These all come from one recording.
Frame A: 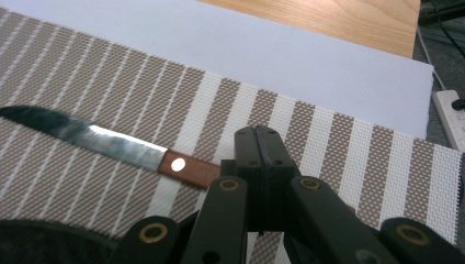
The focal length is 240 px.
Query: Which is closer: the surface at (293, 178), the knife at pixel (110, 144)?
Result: surface at (293, 178)
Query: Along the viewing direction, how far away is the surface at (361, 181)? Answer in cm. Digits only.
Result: 12.4
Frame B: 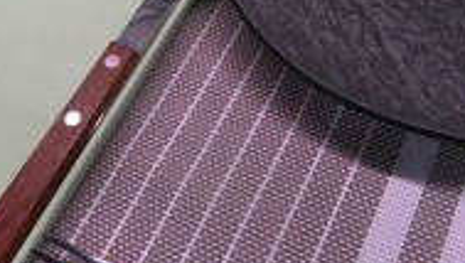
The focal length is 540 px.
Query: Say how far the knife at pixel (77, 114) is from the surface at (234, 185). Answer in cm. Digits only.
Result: 6.2
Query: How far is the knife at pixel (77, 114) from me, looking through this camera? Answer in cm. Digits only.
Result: 19.2
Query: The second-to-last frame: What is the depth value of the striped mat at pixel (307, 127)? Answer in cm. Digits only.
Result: 13.3
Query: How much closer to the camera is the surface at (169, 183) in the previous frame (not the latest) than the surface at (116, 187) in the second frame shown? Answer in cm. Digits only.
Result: 6.7
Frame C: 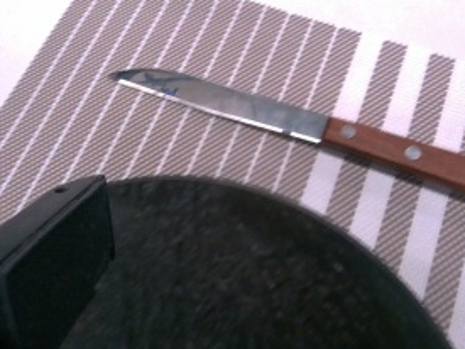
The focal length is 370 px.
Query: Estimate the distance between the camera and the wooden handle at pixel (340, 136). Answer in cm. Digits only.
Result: 14.8
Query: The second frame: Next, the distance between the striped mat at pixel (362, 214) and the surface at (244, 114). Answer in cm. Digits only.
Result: 5.5
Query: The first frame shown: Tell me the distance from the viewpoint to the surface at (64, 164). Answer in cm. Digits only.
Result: 12.7
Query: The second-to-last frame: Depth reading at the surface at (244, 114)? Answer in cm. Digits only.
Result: 20.3
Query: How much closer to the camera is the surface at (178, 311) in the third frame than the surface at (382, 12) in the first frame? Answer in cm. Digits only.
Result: 4.5
